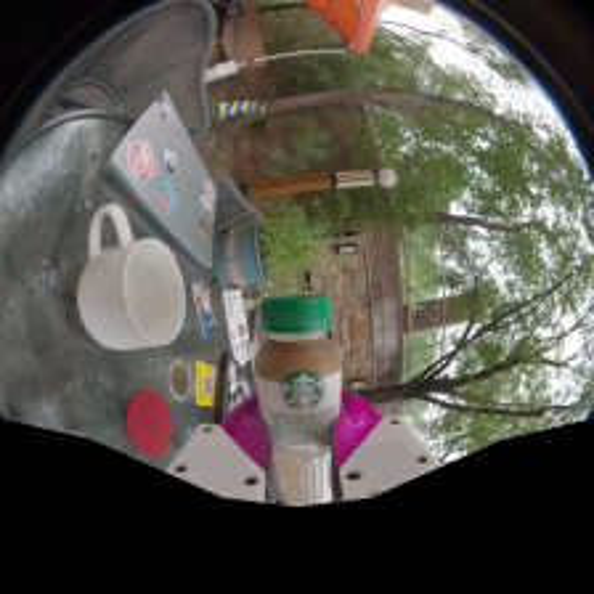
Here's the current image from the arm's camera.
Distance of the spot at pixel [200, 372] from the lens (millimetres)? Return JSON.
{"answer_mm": 367}
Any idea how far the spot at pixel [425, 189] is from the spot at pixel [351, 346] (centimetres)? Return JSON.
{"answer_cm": 270.7}
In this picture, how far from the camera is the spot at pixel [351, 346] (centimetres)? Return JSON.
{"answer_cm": 371.4}
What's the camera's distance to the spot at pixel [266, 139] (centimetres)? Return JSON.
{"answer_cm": 287.0}
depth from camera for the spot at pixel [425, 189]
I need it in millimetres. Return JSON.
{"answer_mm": 2618}
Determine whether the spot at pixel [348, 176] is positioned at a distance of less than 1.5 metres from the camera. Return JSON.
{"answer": false}
